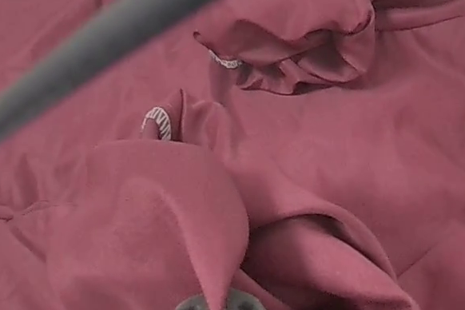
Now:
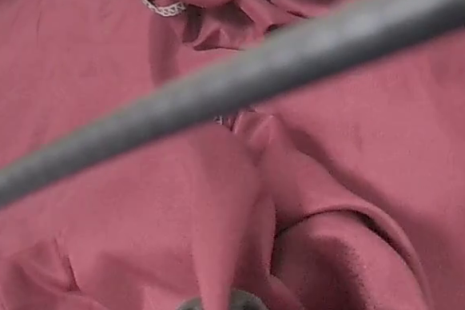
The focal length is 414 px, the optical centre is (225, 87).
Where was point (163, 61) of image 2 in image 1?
[220, 95]
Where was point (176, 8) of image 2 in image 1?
[236, 63]
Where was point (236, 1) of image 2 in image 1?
[277, 63]
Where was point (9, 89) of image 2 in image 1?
[92, 103]
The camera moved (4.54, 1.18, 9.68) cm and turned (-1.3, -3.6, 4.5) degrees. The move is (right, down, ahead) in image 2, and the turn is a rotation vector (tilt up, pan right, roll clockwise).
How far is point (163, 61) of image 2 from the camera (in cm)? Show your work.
In image 1: (220, 95)
Lens distortion: small
Without the rotation = (220, 95) rotated by (1.3, 3.6, -4.5) degrees = (246, 85)
Disparity in x = 246 - 163 = 83 px
Pixels from centre = 246 - 225 = 21 px
Depth = (focal length * move right - pixels from centre * move ahead) / disparity = (414 * 4.54 - 21 * 9.68) / 83 = (1879.56 - 203.28) / 83 = 1676.28 / 83 = 20.2 cm
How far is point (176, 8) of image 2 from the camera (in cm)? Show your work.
In image 1: (236, 63)
Lens distortion: small
Without the rotation = (236, 63) rotated by (1.3, 3.6, -4.5) degrees = (260, 52)
Disparity in x = 260 - 176 = 84 px
Pixels from centre = 260 - 225 = 35 px
Depth = (focal length * move right - pixels from centre * move ahead) / disparity = (414 * 4.54 - 35 * 9.68) / 84 = (1879.56 - 338.8) / 84 = 1540.76 / 84 = 18.3 cm
